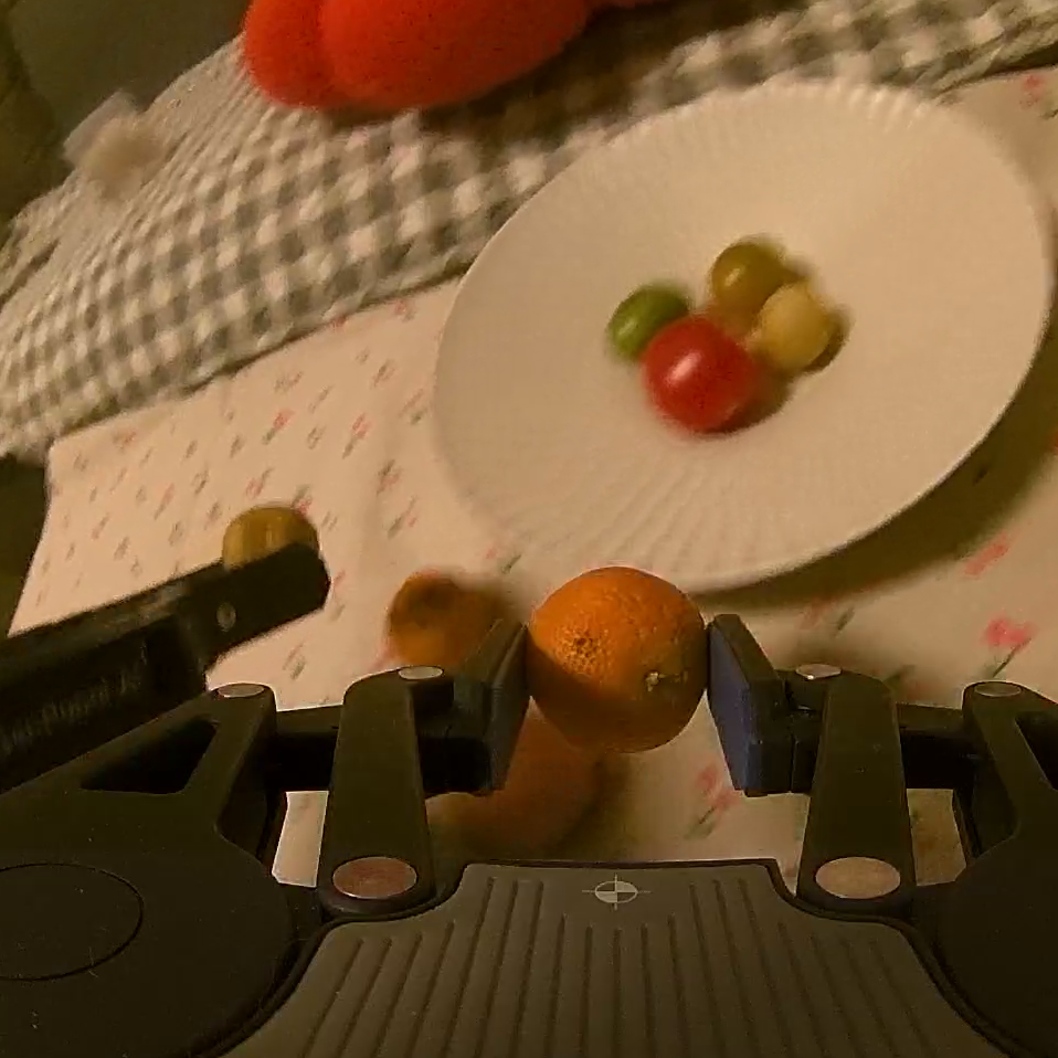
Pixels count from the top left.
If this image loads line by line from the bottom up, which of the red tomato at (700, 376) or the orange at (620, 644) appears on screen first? the orange
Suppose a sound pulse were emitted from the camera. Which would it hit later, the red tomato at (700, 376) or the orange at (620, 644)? the red tomato
